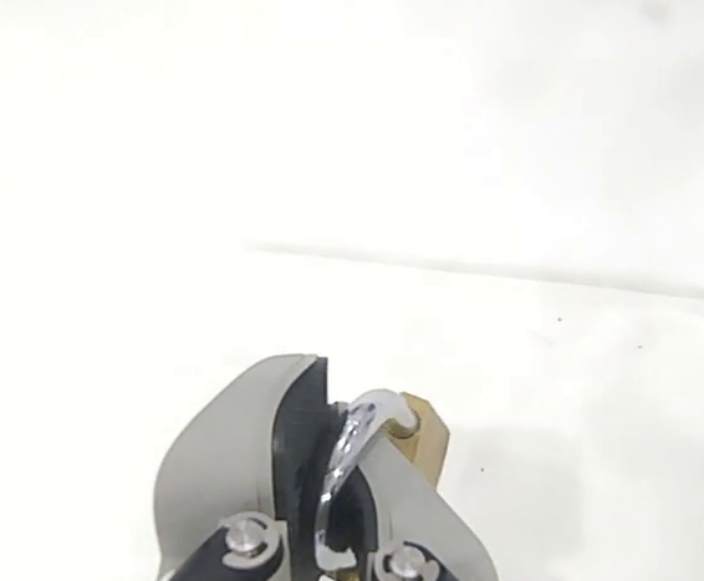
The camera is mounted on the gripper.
depth of point (118,306)
No need to be exact.

The depth of point (118,306) is 0.20 metres.

What's the as-the-crow-flies distance from point (593,95) to point (118,306)? No need to be exact.

The real-world distance between point (593,95) and point (118,306) is approximately 0.17 metres.

Can you tell how much farther the camera is from point (593,95) than from point (26,562)? No need to be exact.

Subtracting the depth of point (26,562) from that of point (593,95) gives 0.03 metres.

How far is point (117,434) from me, looking through this camera? No need to be exact.

The distance between the lens and point (117,434) is 0.19 metres.

Distance of point (128,421) from camera < 0.4 metres?

yes

What is the depth value of point (246,279)? No need to be exact.

Looking through the camera, point (246,279) is about 0.20 metres away.

From this vantage point, how far off is point (185,401)? No need to be exact.

As far as I can tell, point (185,401) is 0.19 metres from the camera.

